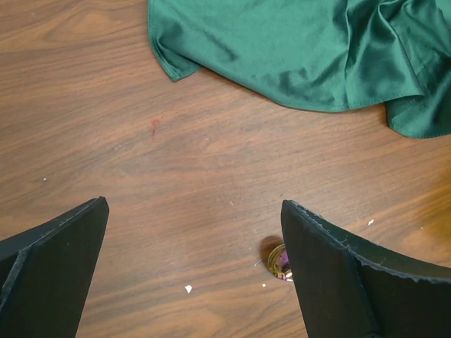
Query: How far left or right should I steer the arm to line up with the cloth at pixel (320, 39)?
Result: Approximately 0.145 metres to the right.
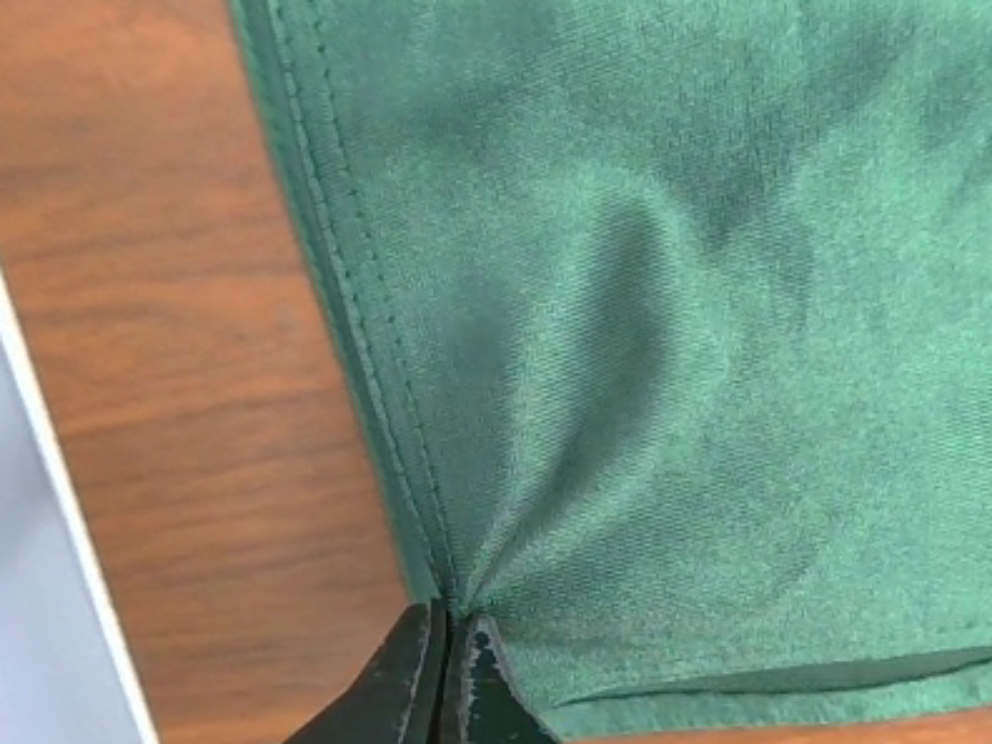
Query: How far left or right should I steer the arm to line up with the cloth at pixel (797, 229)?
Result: Approximately 0.051 metres to the right.
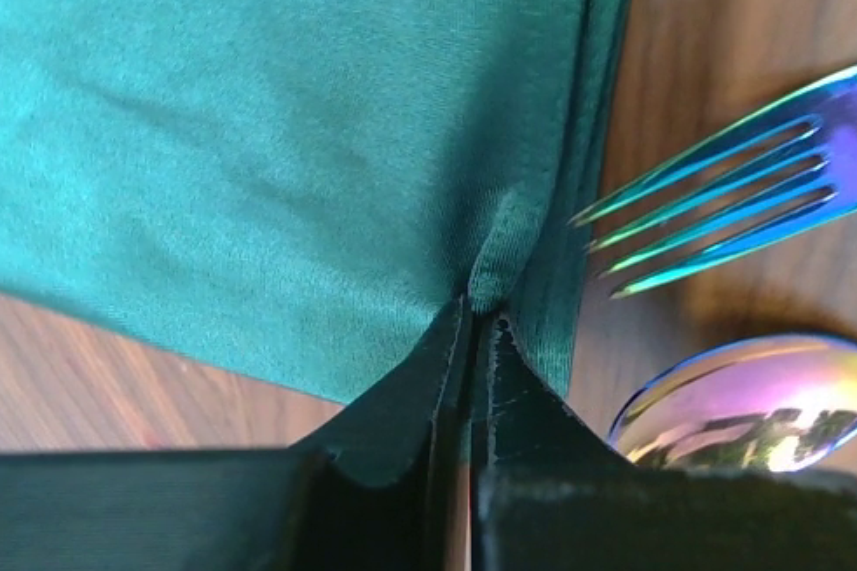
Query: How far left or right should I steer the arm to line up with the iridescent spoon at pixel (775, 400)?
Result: Approximately 0.057 metres to the right.
